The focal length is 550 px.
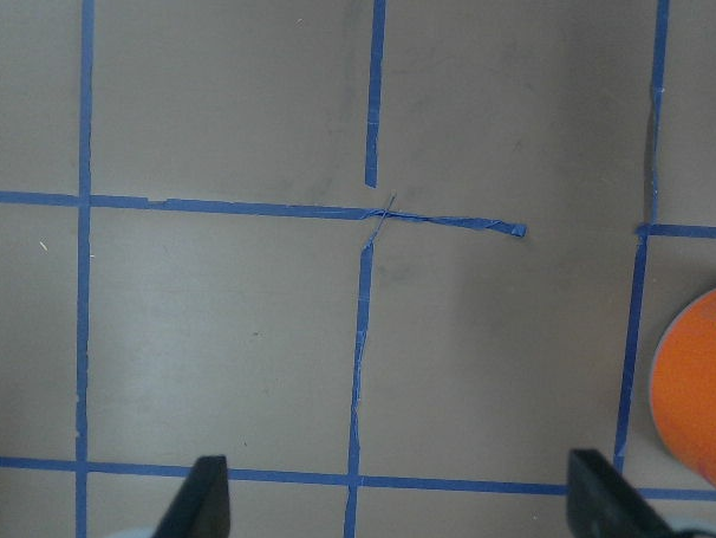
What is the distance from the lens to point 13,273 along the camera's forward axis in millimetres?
470

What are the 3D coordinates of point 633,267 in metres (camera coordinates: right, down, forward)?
(0.238, -0.001, 0.475)

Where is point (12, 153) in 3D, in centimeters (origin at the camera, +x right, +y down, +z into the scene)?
(-29.3, -9.8, 46.0)

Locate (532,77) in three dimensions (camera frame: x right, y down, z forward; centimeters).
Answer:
(14.6, -16.0, 45.9)

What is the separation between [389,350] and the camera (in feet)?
1.575

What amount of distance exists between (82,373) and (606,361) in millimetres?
460

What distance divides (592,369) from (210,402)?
1.104ft

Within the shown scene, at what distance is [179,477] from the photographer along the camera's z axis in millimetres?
490

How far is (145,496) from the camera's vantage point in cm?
49.1

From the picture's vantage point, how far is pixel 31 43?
17.76 inches

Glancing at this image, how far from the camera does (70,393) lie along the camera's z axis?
0.481 m

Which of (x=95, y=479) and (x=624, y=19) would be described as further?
(x=95, y=479)

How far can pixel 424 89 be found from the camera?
0.459 meters

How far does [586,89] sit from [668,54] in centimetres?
7.3

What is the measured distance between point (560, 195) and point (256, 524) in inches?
15.54

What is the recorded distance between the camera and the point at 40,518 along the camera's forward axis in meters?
0.492

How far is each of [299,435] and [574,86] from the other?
1.251 feet

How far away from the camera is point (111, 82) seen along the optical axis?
0.455 metres

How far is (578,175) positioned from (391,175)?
159mm
